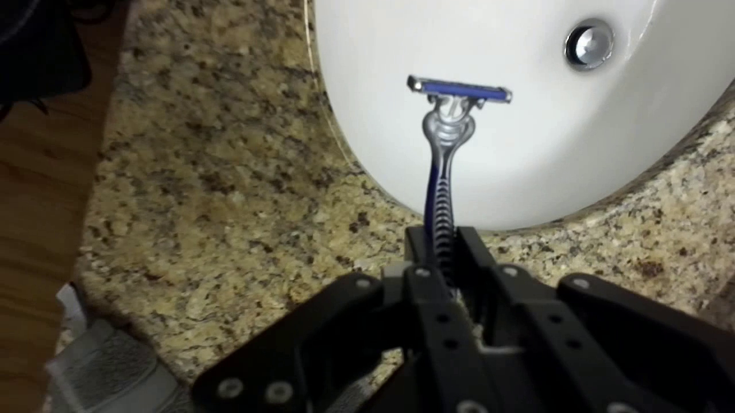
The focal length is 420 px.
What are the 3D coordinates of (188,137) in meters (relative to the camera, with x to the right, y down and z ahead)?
(-0.135, -0.053, 0.316)

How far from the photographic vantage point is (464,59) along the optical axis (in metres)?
0.437

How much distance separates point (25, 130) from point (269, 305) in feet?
3.568

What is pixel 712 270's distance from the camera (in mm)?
394

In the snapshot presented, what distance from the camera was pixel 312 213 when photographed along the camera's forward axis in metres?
0.343

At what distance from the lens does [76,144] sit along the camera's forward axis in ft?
3.561

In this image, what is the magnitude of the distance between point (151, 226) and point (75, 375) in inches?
5.14

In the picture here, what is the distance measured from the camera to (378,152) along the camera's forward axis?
36.0 cm

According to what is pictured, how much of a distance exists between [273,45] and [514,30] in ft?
0.877

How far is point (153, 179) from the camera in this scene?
325 millimetres

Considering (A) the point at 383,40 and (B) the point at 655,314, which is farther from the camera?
(A) the point at 383,40

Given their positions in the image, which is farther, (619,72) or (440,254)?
(619,72)

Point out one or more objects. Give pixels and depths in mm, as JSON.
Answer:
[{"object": "slim blue-and-grey razor", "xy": [449, 135], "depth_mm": 166}, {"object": "countertop", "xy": [230, 218], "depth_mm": 340}, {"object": "basin", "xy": [517, 177], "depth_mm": 440}]

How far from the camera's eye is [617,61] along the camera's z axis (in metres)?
0.461

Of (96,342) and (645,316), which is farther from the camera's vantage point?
(96,342)

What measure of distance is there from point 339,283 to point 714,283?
43.8 centimetres

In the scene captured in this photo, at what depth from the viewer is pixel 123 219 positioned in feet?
1.098

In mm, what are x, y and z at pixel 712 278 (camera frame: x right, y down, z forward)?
(325, 66, 398)
